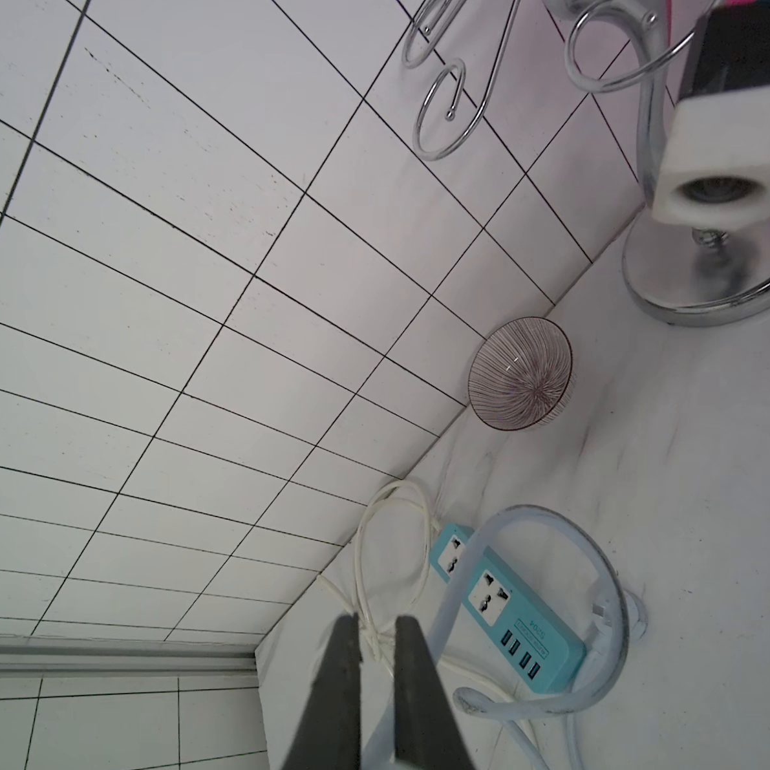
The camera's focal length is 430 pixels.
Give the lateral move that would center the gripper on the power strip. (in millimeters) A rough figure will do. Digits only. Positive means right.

135

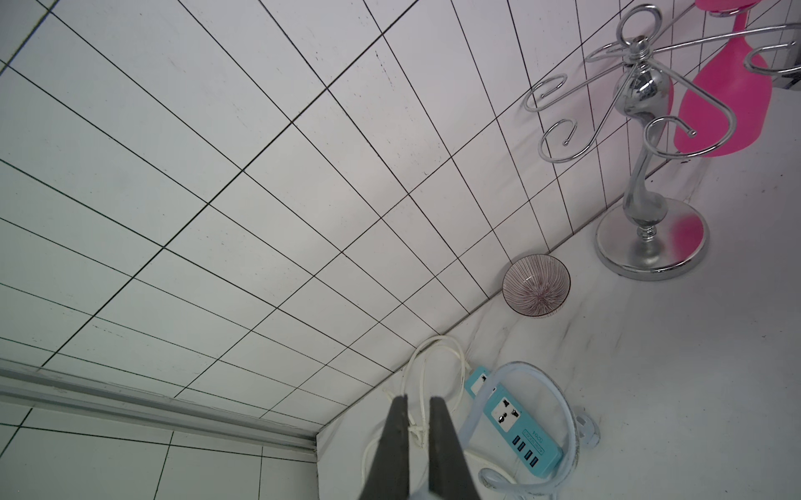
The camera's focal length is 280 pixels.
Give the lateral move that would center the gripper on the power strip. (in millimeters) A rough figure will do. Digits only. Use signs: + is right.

163

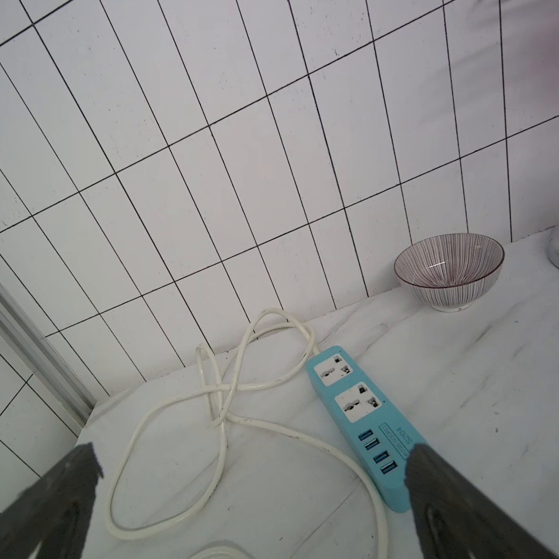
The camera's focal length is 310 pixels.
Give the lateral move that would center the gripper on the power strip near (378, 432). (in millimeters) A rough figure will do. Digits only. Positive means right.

111

